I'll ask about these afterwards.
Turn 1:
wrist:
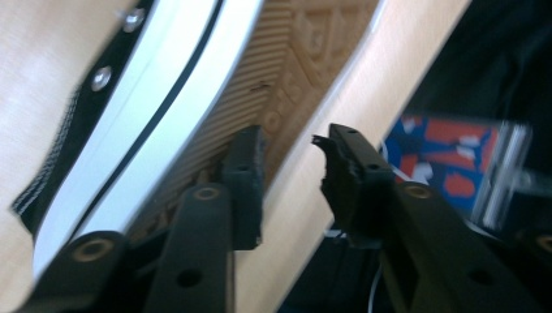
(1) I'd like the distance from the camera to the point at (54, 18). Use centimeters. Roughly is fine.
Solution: about 12 cm
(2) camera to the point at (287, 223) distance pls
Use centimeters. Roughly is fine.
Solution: about 17 cm
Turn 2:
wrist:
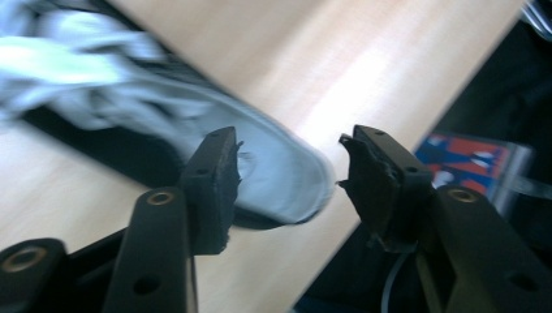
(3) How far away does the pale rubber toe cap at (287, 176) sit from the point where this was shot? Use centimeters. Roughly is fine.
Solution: about 20 cm
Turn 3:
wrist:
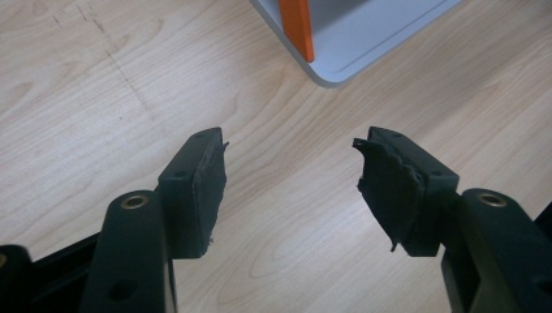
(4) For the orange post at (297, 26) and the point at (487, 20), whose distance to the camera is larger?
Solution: the point at (487, 20)
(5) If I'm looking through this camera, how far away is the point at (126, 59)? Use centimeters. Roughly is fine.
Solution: about 24 cm
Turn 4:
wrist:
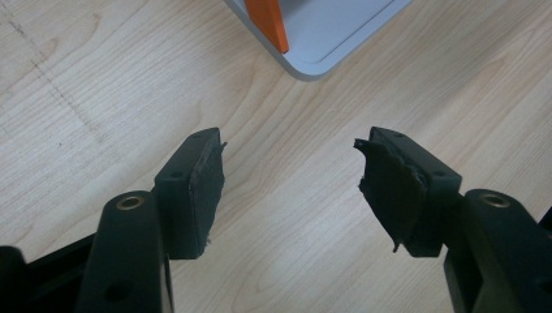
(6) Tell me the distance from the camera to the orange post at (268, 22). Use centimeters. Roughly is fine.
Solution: about 20 cm
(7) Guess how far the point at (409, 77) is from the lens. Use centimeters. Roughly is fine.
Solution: about 24 cm
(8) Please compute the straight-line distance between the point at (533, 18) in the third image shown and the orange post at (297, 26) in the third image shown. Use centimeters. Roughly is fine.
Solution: about 31 cm
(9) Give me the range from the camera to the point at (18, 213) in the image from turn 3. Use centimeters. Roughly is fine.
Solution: about 20 cm
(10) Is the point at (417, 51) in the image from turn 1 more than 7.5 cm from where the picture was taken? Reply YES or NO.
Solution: YES
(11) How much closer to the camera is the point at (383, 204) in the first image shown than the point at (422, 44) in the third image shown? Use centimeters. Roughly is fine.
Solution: 22 cm
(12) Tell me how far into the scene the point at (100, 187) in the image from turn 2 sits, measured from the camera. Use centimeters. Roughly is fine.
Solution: about 18 cm
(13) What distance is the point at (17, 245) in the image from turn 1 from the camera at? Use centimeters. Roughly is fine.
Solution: about 14 cm
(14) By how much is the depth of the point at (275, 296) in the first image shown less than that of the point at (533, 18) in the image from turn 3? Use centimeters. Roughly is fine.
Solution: 16 cm
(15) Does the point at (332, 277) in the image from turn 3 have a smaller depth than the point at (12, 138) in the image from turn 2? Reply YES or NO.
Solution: NO
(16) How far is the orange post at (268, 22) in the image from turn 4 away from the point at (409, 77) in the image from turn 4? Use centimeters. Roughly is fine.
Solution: about 13 cm
